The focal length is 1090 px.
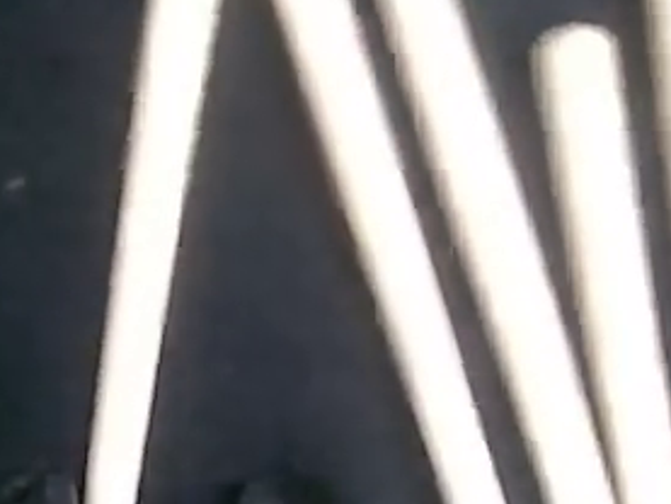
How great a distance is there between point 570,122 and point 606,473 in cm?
4.2

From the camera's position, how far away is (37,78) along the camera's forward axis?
0.342 feet

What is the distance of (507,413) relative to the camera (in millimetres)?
123

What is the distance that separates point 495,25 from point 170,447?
0.055 m

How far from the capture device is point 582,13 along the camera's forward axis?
10.7 cm

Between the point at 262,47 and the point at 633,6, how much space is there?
3.4 cm

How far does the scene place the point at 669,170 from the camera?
11.4 centimetres

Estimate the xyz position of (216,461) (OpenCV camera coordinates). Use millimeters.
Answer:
(-13, 24, 121)

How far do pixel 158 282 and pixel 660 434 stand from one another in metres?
0.058

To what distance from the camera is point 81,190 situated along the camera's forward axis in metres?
0.108

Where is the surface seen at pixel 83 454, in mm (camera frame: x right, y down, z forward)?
(-28, 23, 120)

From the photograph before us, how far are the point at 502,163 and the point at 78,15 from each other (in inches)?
1.71

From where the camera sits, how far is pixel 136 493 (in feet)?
0.400

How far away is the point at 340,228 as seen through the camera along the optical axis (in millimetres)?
112

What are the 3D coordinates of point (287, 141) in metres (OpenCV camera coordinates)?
(-0.005, -0.011, 0.109)

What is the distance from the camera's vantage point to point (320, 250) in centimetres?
11.3

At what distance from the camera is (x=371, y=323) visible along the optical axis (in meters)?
0.116
